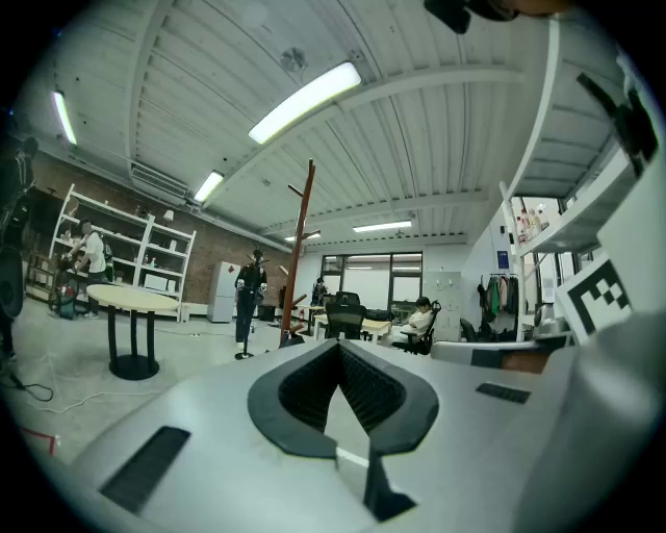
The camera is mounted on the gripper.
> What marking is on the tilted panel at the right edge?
A black and white square fiducial-style pattern
> I wonder if the spot at [370, 194] is further away from the camera than the stand seen at [298, 250].
yes
> How long would a straight line from the spot at [414, 234] to the spot at [244, 216] be in metres? Answer in a sentence.
Between the spot at [414, 234] and the spot at [244, 216], the distance is 4.57 metres.
> Which sits closer to the camera, the spot at [414, 234] or the spot at [332, 264], in this frame? Answer in a sentence.
Of the spot at [414, 234] and the spot at [332, 264], the shallower in depth is the spot at [414, 234].
> what is distance between the spot at [352, 132] and the stand seen at [298, 250]
Give it in metres. Answer in a sentence.
The direct distance between the spot at [352, 132] and the stand seen at [298, 250] works out to 1.69 metres.
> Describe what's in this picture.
A fisheye view past a dark gripper into a workshop-like office, with a round table, white shelving, a wooden coat rack, a few people and office chairs under a white ribbed ceiling.
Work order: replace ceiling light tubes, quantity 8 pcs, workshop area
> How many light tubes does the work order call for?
The work order calls for 8 pcs.
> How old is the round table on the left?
The photo can't tell me how old the table is.
